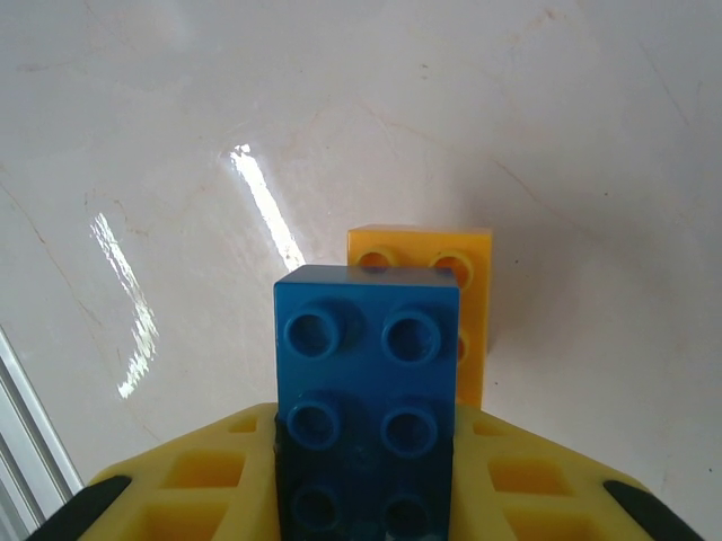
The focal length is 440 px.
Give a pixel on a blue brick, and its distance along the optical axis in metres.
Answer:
[367, 361], 0.074 metres

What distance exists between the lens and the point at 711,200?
0.125 m

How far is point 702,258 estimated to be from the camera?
0.420 feet

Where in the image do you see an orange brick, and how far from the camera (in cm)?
(474, 304), 10.1 cm

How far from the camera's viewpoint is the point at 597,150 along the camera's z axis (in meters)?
0.131

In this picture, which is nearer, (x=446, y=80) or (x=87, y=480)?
(x=446, y=80)

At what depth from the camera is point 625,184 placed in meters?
0.131

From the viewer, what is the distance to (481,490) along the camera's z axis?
2.42 inches

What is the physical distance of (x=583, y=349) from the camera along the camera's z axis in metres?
0.143

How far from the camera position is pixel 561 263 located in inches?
5.51

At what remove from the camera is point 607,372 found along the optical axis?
0.141 m

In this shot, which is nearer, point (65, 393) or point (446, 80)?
point (446, 80)

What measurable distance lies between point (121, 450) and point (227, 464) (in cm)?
18.3

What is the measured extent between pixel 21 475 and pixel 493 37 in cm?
31.4

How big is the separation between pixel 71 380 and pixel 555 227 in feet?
0.755

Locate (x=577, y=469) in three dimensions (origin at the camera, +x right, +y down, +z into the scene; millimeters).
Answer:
(33, 30, 66)

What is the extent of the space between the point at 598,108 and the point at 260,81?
11.3cm

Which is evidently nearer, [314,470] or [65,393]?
[314,470]

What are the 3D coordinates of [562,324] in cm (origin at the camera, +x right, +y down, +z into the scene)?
(6.6, 1.7, 14.3)
